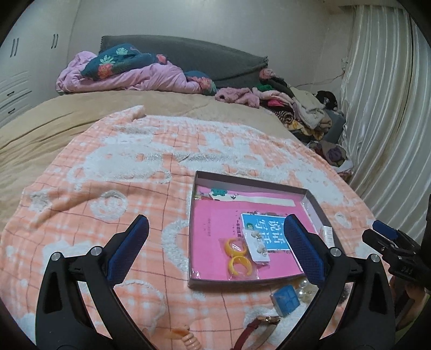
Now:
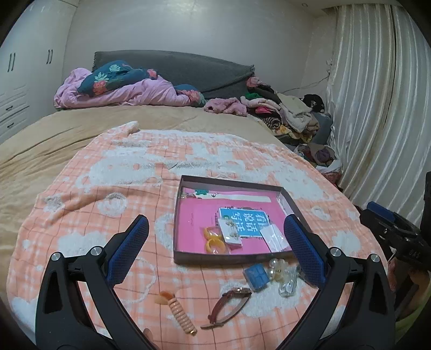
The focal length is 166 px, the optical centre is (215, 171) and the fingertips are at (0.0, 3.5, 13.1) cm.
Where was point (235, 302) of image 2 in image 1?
[260, 330]
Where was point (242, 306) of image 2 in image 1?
[269, 335]
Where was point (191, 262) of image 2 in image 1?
[210, 286]
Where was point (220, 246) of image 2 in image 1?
[246, 265]
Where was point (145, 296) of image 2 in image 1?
[152, 330]
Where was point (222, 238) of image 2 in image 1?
[247, 255]
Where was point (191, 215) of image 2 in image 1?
[208, 222]
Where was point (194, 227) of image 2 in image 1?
[212, 239]
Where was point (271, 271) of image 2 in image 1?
[301, 292]
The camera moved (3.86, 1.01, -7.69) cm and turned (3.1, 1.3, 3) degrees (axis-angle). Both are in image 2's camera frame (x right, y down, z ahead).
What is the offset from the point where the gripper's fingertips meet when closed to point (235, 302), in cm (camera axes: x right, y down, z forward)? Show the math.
Same point in image 1: (260, 330)
Lens distortion: too large to triangulate
Estimated depth ~ 20.4 cm
Right of the camera ~ 3.2 cm
Down from the camera ~ 20.9 cm
Offset = (right, down, depth) - fingertips = (3.2, 20.9, 20.4) - (0.0, 3.5, 13.1) = (3.2, 17.4, 7.3) cm
Would closing now pinch that exact spot? no
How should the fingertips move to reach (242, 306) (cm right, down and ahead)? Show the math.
Same point in image 1: (269, 335)
Lens distortion: too large to triangulate
Estimated depth ~ 20.1 cm
Right of the camera ~ 4.5 cm
Down from the camera ~ 22.0 cm
Offset = (right, down, depth) - fingertips = (4.5, 22.0, 20.1) - (0.0, 3.5, 13.1) = (4.5, 18.5, 7.0) cm
Would closing now pinch that exact spot? no
